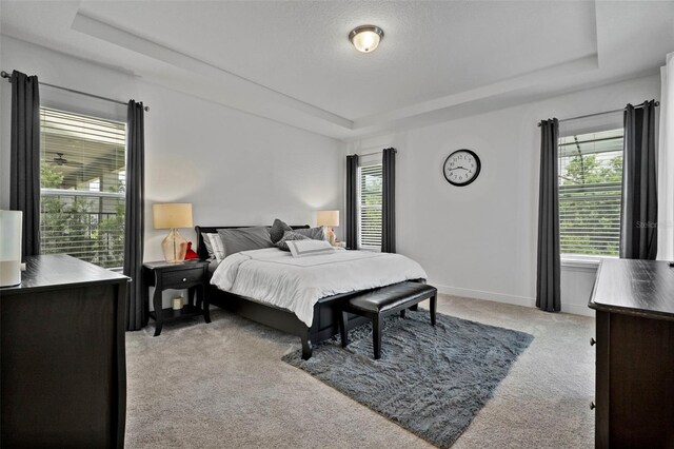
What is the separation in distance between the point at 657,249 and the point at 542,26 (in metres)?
2.27

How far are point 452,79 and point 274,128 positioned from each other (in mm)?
2594

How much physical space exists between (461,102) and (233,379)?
3.93 metres

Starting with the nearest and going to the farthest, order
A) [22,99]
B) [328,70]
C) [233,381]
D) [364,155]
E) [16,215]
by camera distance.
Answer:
[16,215], [233,381], [22,99], [328,70], [364,155]

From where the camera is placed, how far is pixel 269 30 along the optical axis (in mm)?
2783

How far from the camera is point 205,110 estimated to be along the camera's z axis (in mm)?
4148

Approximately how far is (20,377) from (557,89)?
488 cm

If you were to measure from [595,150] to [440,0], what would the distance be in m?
2.70

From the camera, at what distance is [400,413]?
187 cm

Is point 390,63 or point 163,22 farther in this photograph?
point 390,63

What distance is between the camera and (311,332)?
8.84 feet

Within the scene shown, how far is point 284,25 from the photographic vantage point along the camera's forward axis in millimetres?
2723

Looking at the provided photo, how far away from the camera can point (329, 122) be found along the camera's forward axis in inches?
196

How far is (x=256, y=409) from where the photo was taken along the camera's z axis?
1.93m

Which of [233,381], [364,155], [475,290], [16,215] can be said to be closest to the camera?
[16,215]

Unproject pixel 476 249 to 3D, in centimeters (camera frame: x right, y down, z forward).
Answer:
(196, 35, 459)

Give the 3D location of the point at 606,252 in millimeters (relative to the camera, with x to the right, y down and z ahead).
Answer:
(3031, 314, 3686)

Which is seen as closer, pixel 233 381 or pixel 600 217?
pixel 233 381

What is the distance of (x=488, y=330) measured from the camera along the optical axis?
321cm

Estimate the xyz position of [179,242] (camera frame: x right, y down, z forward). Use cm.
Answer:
(-180, 21, 374)

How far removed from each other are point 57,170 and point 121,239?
83 cm

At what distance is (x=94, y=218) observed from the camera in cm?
324

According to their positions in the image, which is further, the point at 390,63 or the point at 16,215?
the point at 390,63
